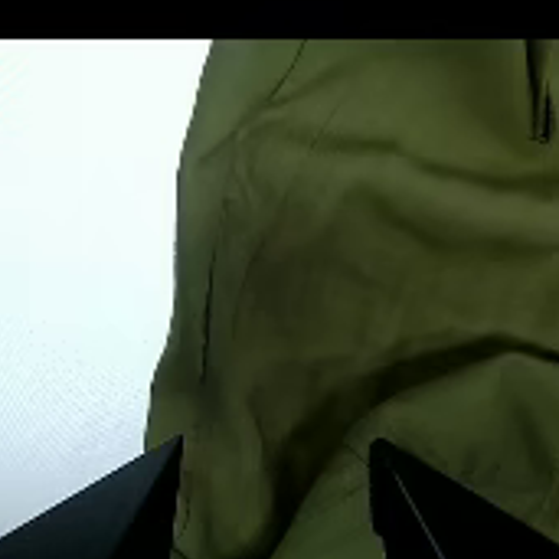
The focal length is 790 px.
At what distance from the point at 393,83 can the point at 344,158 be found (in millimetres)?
32

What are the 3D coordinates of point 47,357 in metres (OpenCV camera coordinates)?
(-0.081, 0.027, 0.270)

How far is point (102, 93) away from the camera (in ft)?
0.845

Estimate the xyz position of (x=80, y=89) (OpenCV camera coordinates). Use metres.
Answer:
(-0.064, -0.061, 0.255)

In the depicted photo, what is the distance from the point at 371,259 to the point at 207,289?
62mm

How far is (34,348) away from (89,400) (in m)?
0.028

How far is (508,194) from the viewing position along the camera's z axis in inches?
11.77

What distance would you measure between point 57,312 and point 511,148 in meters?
0.176

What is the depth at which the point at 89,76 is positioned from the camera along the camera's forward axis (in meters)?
0.255

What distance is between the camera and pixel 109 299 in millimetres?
273

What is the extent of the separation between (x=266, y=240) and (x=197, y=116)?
49 millimetres

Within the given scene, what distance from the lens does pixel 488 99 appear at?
290mm

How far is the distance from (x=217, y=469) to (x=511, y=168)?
6.23 inches

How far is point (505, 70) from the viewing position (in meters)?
0.287

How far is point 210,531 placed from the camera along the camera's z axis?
29.2cm

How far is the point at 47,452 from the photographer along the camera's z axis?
0.912 ft

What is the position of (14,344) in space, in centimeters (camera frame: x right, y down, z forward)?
(-9.0, 2.2, 26.5)

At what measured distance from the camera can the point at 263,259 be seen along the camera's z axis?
0.285m
